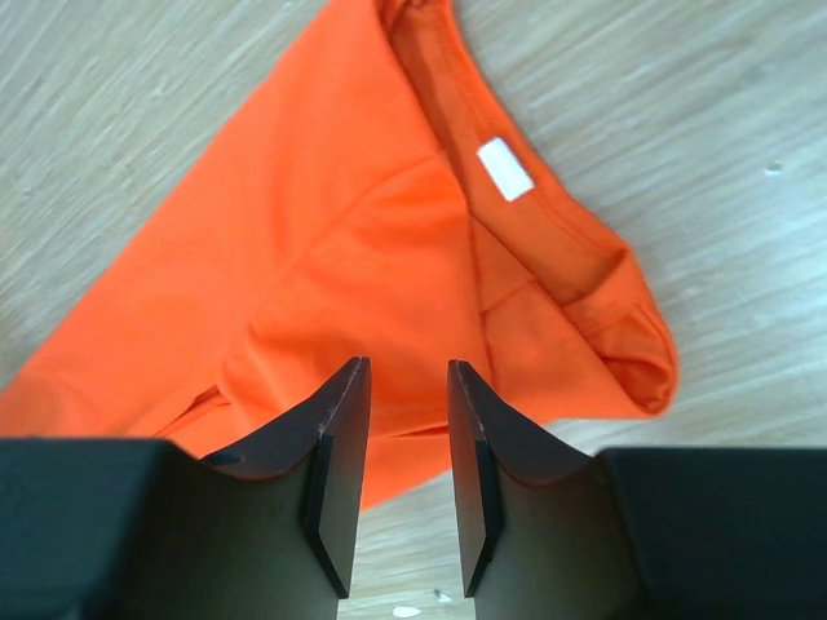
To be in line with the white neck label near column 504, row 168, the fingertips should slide 4.0 centimetres right.
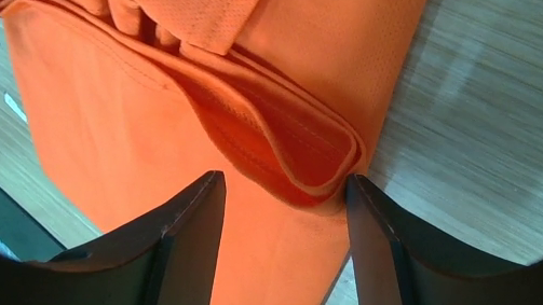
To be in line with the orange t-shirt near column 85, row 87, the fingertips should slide 11.0 centimetres left.
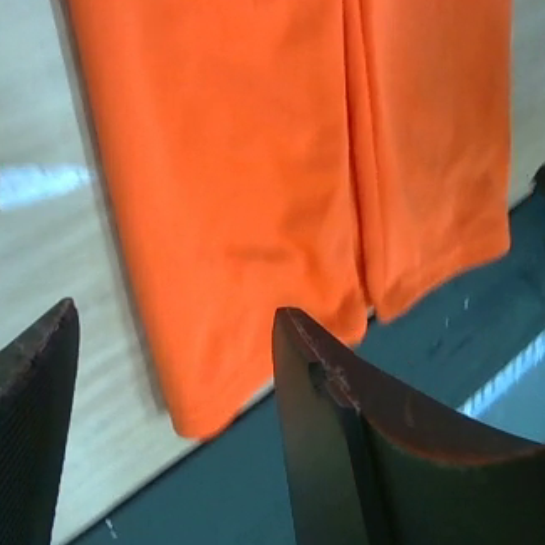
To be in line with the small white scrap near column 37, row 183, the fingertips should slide 4.8 centimetres left.
